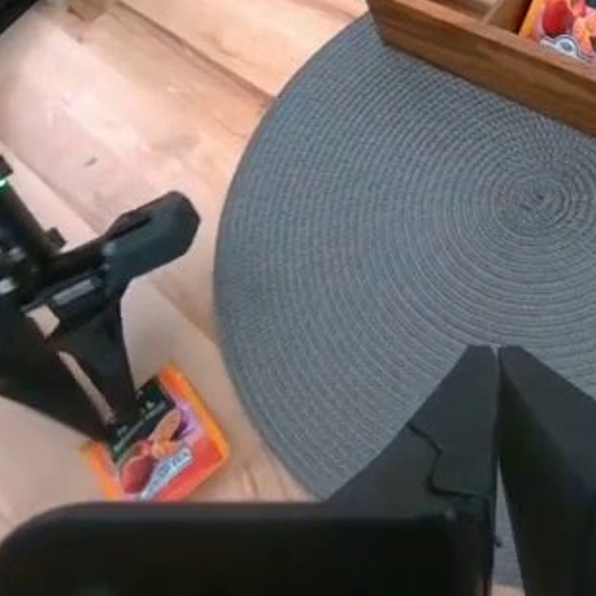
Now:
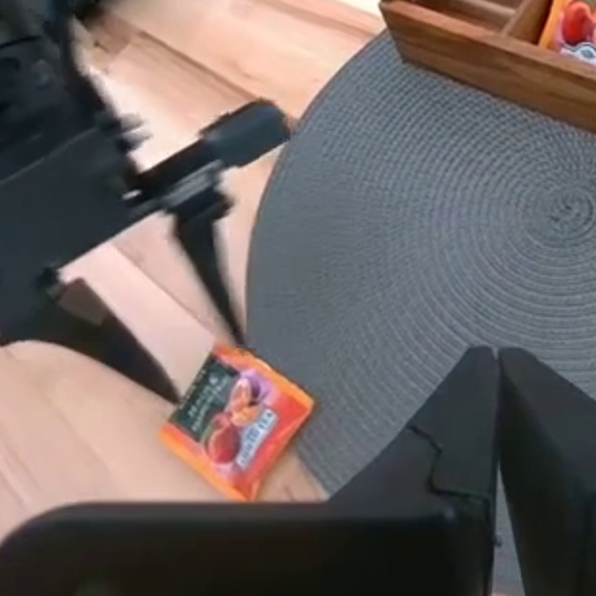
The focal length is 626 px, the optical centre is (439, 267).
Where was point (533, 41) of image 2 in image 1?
[514, 30]
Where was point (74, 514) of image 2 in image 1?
on the gripper
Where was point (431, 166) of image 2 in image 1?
[407, 150]
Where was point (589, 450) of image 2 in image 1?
on the gripper
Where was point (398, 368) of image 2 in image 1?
[365, 349]
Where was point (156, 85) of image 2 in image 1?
[131, 55]
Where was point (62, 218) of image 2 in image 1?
moved
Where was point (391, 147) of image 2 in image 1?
[367, 129]
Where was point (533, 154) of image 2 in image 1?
[508, 143]
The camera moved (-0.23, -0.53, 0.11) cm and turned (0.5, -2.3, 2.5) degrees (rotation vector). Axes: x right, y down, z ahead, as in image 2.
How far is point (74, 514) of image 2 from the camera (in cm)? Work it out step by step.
Match in image 1: it moves with the camera, so can't triangulate
Depth by eye: about 3.5 cm
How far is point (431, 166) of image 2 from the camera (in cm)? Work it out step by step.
Match in image 1: (407, 150)
Lens distortion: small
With the camera's turn undone = (407, 150) rotated by (-0.5, 2.3, -2.5) degrees = (427, 157)
Parallax in y = 157 - 166 = -9 px, too small to triangulate
Depth by eye: about 36.5 cm
